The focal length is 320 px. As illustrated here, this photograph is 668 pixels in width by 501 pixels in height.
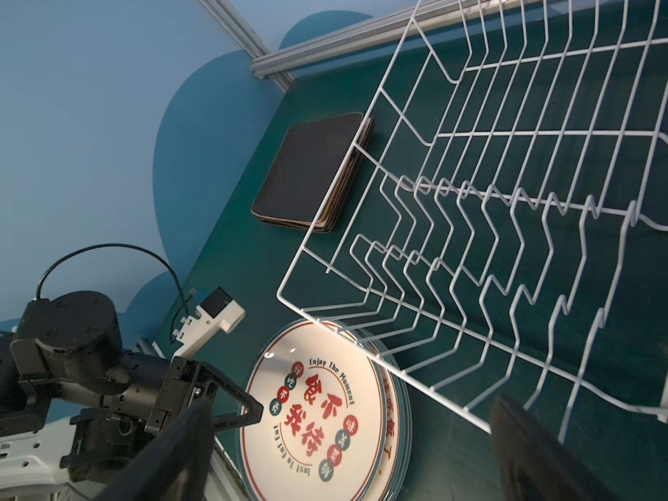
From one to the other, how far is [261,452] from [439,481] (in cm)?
21.1

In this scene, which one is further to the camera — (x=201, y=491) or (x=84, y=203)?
(x=84, y=203)

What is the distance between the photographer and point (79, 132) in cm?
63.0

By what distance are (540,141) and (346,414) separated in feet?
1.18

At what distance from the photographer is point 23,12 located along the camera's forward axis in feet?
1.78

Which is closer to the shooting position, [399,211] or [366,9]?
[399,211]

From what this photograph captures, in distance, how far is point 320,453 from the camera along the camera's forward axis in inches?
14.32

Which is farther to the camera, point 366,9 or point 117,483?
point 366,9

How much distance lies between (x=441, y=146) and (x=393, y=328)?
0.24m

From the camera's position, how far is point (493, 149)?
0.37 meters

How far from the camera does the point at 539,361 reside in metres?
0.29

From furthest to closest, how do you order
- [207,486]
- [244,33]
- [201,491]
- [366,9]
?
[244,33]
[366,9]
[207,486]
[201,491]

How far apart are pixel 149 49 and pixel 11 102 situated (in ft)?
0.85

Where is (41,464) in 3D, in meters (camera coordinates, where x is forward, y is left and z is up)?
(0.409, 0.351, -0.241)

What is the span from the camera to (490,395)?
0.996 ft

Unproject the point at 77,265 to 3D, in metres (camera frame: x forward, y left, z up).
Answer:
(0.678, 0.533, -0.026)

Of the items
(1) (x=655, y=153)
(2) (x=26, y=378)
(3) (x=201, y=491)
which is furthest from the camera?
(2) (x=26, y=378)

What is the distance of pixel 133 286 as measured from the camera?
29.84 inches

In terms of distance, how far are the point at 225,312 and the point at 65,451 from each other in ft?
0.89

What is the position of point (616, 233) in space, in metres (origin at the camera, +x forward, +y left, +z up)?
(0.283, -0.263, 0.015)

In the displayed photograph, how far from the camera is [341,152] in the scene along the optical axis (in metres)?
0.52

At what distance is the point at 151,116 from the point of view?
70.3cm

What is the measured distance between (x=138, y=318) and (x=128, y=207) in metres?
0.25
